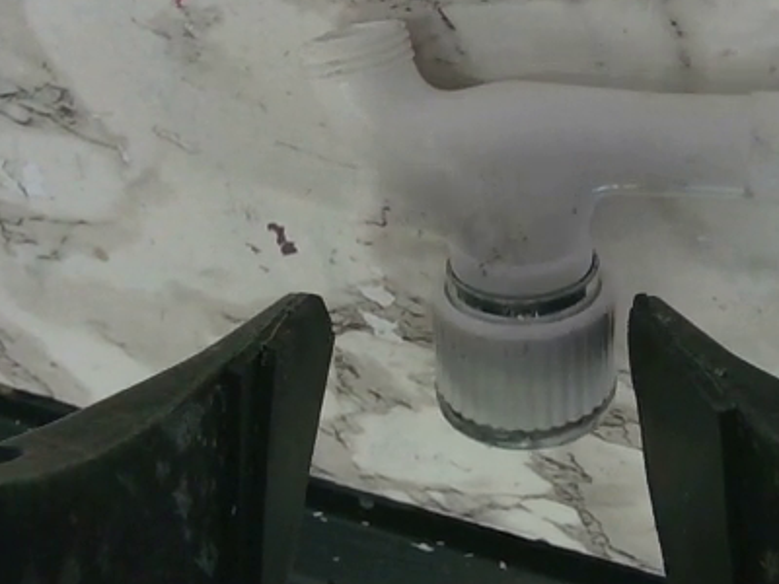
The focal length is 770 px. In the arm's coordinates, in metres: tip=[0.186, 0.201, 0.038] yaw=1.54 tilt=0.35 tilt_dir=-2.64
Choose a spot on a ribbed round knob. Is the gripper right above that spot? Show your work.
Ribbed round knob: at (524, 359)
Going straight down, the gripper lands at: (474, 317)
Offset right in the picture: about 0.012 m
Offset up in the picture: about -0.001 m
Picture right, in the arm's axes = (cos(yaw), sin(yaw)) = (cos(1.54), sin(1.54)) = (0.031, 1.000)
Picture up, in the arm's axes = (-sin(yaw), cos(yaw)) = (-1.000, 0.031)
Move = offset right * picture right + offset up * picture up = 0.012 * (0.031, 1.000) + (-0.001) * (-1.000, 0.031) = (0.001, 0.012) m
Goal = tip + move = (0.186, 0.201) + (0.001, 0.012) = (0.187, 0.213) m
Distance to move = sqrt(0.001^2 + 0.012^2) = 0.012 m
Lined up (within 0.02 m)? 0.012 < 0.02, so yes
